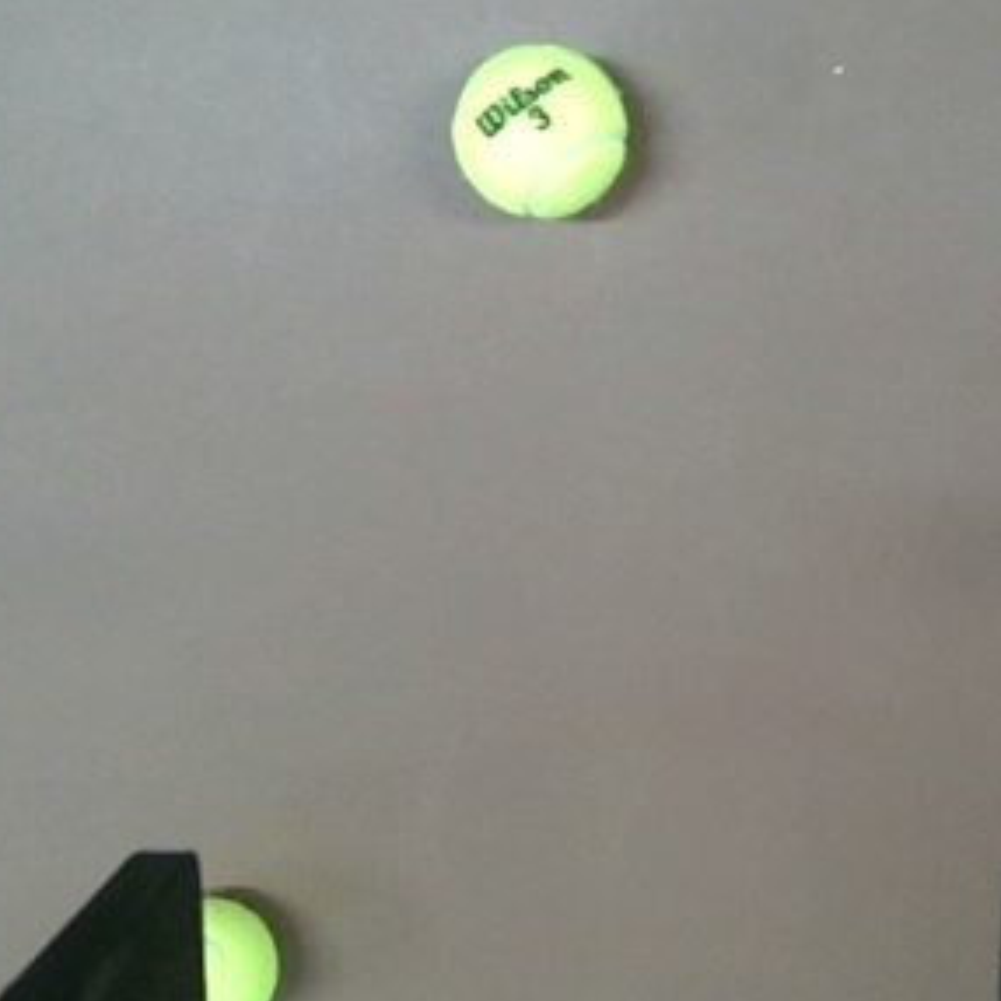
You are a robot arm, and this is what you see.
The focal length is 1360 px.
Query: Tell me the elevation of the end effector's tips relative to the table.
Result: ~433 mm
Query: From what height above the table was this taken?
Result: ~582 mm
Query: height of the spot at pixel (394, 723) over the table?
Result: ~0 mm
